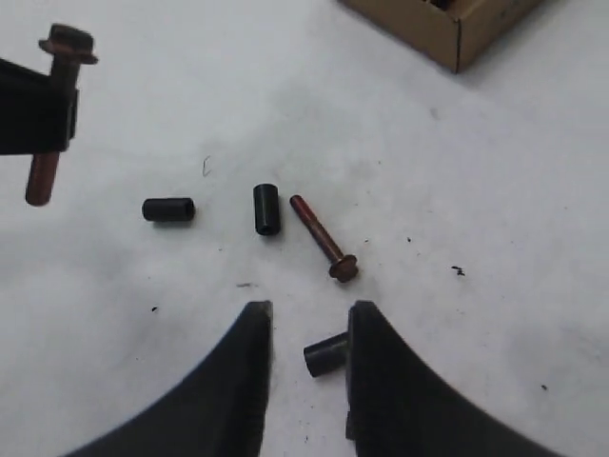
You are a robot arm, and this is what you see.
Input: Compute the depth of the surface at (488, 17) in camera coordinates.
[1] 3 inches [2] 1 inch [3] 13 inches [4] 6 inches
Output: 3
Input: Compute the depth of the surface at (36, 149) in camera coordinates.
[1] 7 inches [2] 4 inches
Output: 1
Input: Compute the depth of the surface at (10, 227) in camera coordinates.
[1] 9 inches [2] 16 inches
Output: 2
Input: Compute the depth of the surface at (169, 141) in camera coordinates.
[1] 15 inches [2] 53 inches [3] 28 inches
Output: 1
Input: Compute the depth of the surface at (255, 237) in camera coordinates.
[1] 20 inches [2] 13 inches [3] 31 inches [4] 49 inches
Output: 2
Input: Compute the depth of the surface at (592, 295) in camera coordinates.
[1] 4 inches [2] 6 inches [3] 10 inches [4] 2 inches
Output: 3
Input: I want to know how far the surface at (574, 39) is from the camera.
[1] 45 inches [2] 83 inches [3] 13 inches [4] 24 inches
Output: 3
